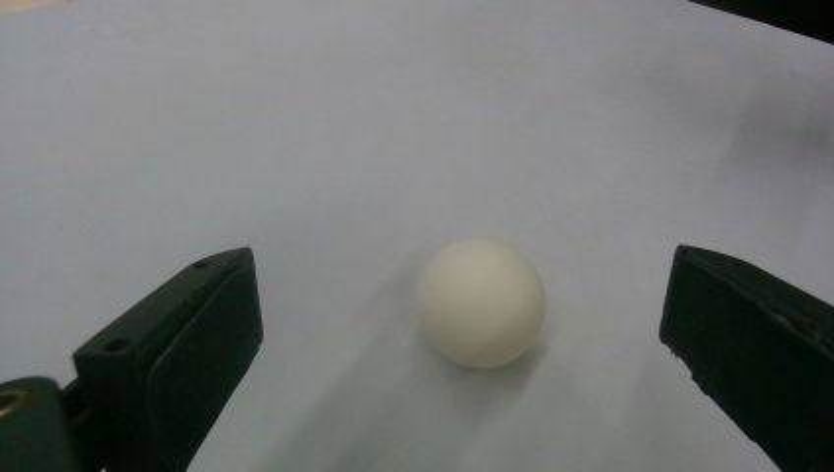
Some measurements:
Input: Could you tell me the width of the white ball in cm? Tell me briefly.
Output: Around 3.6 centimeters across.
